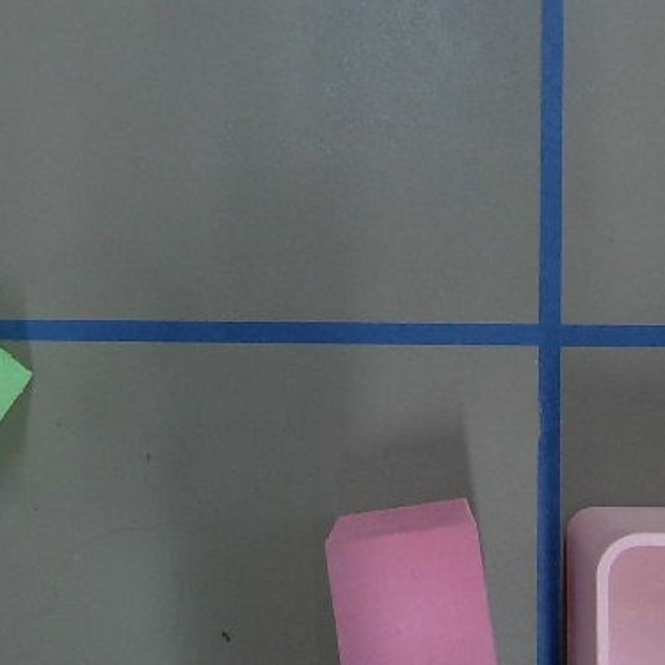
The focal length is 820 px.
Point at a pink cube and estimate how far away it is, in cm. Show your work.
Position in the image: (404, 564)
Opposite edges: (334, 608), (484, 587)
Size in pixels = √((484 − 334)² + (608 − 587)²) = 151 px
True size ≈ 5.7 cm
Depth = focal length × true size / size in pixels = 820 × 5.7 / 151 = 31.0 cm
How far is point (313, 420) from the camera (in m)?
0.376
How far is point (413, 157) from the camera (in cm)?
37.4
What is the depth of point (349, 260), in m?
0.375
